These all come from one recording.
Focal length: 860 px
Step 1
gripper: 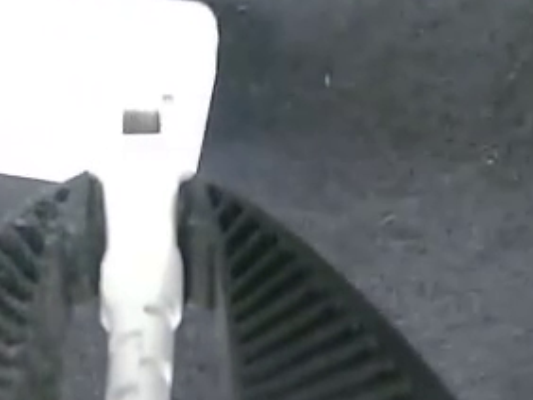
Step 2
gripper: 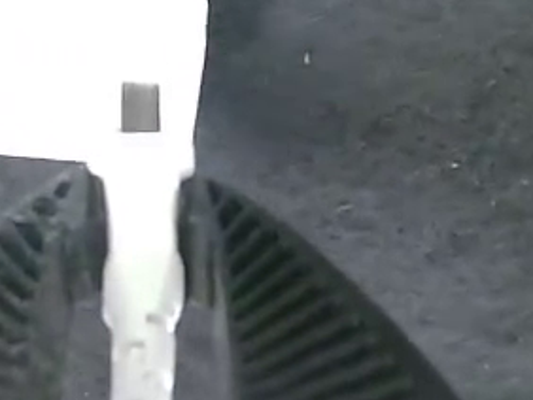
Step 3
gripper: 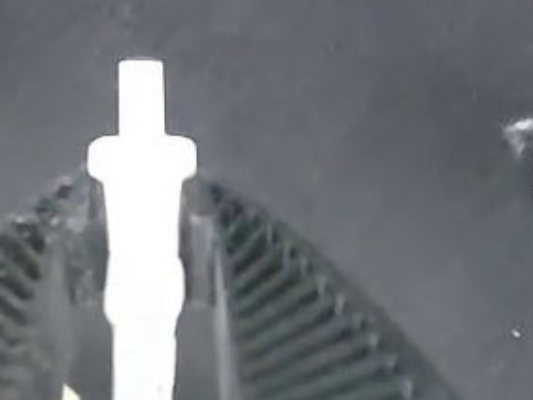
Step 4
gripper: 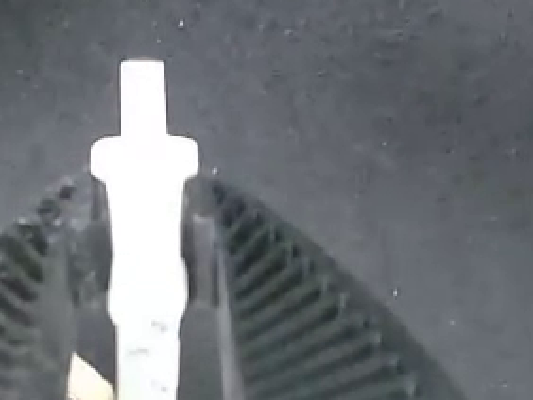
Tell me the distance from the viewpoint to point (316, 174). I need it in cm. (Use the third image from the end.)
Point (316, 174) lies at roughly 16.3 cm from the camera.
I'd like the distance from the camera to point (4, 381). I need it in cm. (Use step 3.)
As far as I can tell, point (4, 381) is 8.9 cm from the camera.
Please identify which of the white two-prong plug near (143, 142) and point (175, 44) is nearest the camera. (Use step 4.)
Between the white two-prong plug near (143, 142) and point (175, 44), the one that comes first in depth is the white two-prong plug near (143, 142).
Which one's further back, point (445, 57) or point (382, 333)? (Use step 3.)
Given point (445, 57) and point (382, 333), the farther one from the lens is point (445, 57).
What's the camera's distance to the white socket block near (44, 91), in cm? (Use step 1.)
The z-distance from the camera to the white socket block near (44, 91) is 13.4 cm.
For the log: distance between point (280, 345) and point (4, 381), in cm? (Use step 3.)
From point (280, 345) to point (4, 381) it is 2.9 cm.
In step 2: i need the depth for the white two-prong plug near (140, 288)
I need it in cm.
The z-distance from the camera to the white two-prong plug near (140, 288) is 12.5 cm.
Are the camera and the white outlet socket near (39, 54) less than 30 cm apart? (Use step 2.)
yes
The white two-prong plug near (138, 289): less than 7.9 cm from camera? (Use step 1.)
no
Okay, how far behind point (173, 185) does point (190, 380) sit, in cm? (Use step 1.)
The front-to-back separation from point (173, 185) back to point (190, 380) is 7.6 cm.
